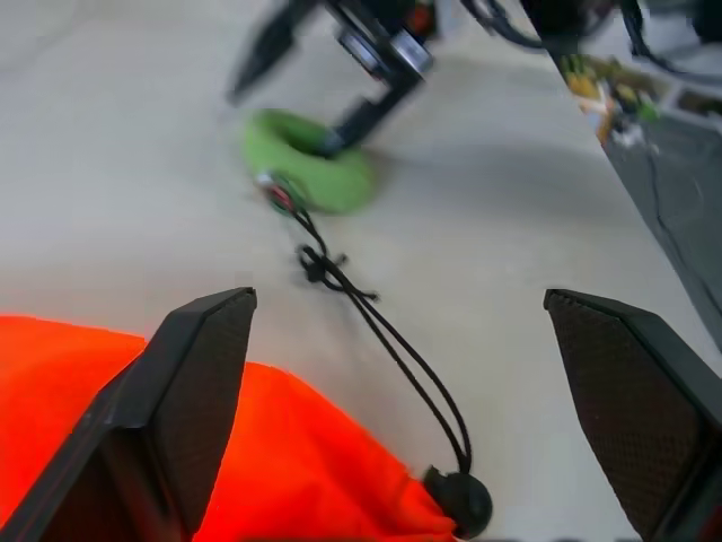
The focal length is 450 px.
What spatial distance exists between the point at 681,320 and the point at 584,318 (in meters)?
0.18

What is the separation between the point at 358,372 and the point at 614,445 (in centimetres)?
10.3

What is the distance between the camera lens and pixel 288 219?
222mm

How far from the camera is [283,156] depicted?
22.4cm

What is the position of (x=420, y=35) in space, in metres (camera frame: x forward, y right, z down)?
(0.233, 0.032, -0.124)

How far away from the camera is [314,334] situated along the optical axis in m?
0.18

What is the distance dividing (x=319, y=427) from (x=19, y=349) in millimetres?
92

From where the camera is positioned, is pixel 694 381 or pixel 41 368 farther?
pixel 41 368

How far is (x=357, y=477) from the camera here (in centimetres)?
13.7

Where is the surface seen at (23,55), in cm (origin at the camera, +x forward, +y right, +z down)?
(27.9, -21.1, -13.7)

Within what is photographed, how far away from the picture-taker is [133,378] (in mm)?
64

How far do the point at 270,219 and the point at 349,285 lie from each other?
0.06 metres

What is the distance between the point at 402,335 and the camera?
18.6 cm

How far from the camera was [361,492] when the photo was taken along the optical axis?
136 mm

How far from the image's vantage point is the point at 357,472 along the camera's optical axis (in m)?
0.14

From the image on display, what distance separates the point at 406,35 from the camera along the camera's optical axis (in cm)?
22.5

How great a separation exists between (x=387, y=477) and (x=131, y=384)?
0.322ft

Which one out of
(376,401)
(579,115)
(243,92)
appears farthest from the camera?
(579,115)

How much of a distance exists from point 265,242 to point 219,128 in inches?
3.83

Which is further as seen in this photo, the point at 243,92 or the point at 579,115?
the point at 579,115

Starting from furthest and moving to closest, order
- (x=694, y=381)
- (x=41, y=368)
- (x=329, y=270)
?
1. (x=329, y=270)
2. (x=41, y=368)
3. (x=694, y=381)

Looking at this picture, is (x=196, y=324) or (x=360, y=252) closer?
(x=196, y=324)

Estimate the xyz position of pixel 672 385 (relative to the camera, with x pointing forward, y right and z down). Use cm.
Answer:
(6.3, 4.5, 1.6)
